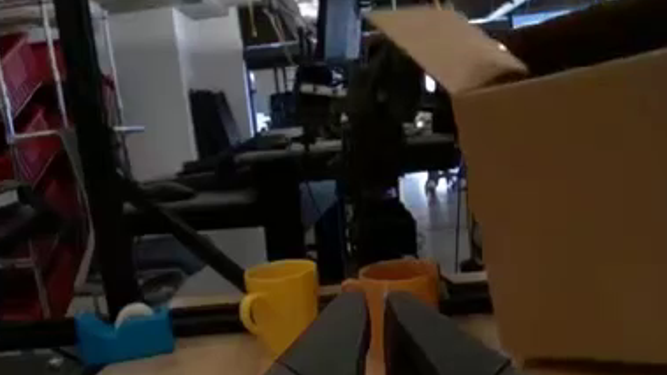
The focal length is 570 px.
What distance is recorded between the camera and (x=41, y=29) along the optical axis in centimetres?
225.6

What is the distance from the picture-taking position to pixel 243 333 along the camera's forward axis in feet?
2.63

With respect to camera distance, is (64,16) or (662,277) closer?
(662,277)

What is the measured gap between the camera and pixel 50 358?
77.2 cm

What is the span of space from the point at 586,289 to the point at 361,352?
17.47 inches

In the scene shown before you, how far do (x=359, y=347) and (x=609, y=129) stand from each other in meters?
0.39

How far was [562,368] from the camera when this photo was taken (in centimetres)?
51.9

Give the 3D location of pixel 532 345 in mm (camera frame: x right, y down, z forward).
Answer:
(177, 142, 509)

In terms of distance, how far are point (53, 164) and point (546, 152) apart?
91.83 inches

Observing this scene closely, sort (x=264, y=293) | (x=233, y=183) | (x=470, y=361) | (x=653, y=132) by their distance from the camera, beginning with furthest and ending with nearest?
1. (x=233, y=183)
2. (x=264, y=293)
3. (x=653, y=132)
4. (x=470, y=361)

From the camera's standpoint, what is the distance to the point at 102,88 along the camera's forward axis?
2.411 ft

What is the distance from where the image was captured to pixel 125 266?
0.76m

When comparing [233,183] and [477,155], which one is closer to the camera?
[477,155]

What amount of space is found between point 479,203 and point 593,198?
0.285ft

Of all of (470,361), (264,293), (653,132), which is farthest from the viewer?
(264,293)

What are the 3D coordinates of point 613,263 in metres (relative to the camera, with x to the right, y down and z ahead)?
(0.218, 0.060, 0.449)

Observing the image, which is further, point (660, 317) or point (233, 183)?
point (233, 183)

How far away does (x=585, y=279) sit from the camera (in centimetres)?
46.4

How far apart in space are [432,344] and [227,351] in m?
0.71

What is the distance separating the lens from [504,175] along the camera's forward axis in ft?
1.52

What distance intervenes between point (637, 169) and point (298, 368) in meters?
0.41

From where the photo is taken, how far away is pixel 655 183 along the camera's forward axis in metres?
0.41

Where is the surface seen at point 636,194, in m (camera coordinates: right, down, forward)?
(0.220, 0.006, 0.423)
